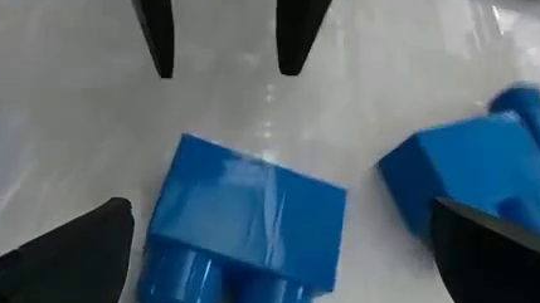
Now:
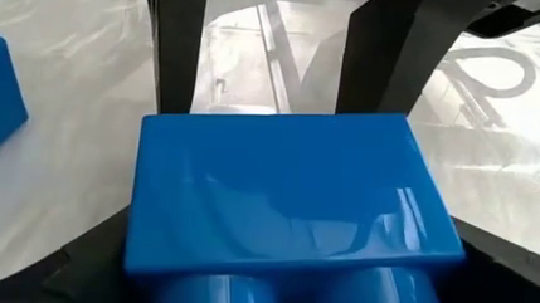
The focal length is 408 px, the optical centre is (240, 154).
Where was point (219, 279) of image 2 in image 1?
moved
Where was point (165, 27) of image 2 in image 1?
moved
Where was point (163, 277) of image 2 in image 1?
on the gripper
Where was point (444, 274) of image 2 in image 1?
on the gripper
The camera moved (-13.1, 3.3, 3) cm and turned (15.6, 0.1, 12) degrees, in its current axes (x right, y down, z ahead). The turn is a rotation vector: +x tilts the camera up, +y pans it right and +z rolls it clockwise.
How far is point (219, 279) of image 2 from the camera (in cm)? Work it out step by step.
Match in image 1: it moved, so can't triangulate
Depth ≈ 6.9 cm
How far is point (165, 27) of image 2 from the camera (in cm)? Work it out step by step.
Match in image 1: it moved, so can't triangulate
Depth ≈ 10.0 cm
